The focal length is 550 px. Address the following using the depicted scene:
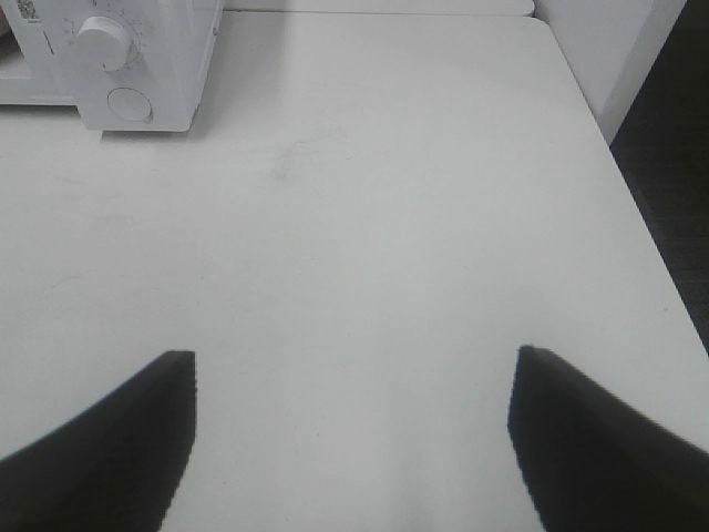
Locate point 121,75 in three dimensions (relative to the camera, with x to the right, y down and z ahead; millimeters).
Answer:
(-189, -136, 451)

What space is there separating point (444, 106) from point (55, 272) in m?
0.39

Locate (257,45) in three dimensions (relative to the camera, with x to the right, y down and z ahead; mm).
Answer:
(-109, -222, 623)

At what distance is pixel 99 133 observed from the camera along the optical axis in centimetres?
51.7

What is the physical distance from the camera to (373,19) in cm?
67.8

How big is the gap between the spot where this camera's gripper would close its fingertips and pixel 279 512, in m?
0.23

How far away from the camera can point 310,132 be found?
1.739 ft

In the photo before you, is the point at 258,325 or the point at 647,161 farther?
the point at 647,161

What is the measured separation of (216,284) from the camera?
0.41m

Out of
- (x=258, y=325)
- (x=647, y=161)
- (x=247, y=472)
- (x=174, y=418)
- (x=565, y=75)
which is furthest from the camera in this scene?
(x=647, y=161)

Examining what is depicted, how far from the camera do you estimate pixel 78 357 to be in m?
0.36

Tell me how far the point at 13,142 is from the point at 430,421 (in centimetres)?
43.6

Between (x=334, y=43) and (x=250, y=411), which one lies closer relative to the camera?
(x=250, y=411)

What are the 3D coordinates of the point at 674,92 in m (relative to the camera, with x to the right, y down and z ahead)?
(1.092, -0.519, 1.911)

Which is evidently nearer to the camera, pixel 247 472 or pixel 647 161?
pixel 247 472

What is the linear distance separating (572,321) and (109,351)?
0.32 metres

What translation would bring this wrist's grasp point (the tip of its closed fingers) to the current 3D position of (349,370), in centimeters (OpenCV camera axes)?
(-0.4, 5.2, 24.6)

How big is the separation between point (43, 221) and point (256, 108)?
21.8 centimetres

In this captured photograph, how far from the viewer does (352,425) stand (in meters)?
0.34

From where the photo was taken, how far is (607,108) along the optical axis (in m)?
0.56

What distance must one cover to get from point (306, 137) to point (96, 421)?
458 mm

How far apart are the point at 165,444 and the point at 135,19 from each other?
39.4 centimetres

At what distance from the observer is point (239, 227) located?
447 millimetres

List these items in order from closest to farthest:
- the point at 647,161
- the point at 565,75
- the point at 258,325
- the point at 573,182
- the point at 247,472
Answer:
1. the point at 247,472
2. the point at 258,325
3. the point at 573,182
4. the point at 565,75
5. the point at 647,161

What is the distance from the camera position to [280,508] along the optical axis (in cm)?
30.9

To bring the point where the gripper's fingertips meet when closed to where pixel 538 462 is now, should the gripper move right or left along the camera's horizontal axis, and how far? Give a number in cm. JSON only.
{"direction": "right", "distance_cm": 3.5}

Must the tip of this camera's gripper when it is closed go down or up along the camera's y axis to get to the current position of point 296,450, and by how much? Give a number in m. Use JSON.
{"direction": "down", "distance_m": 0.091}
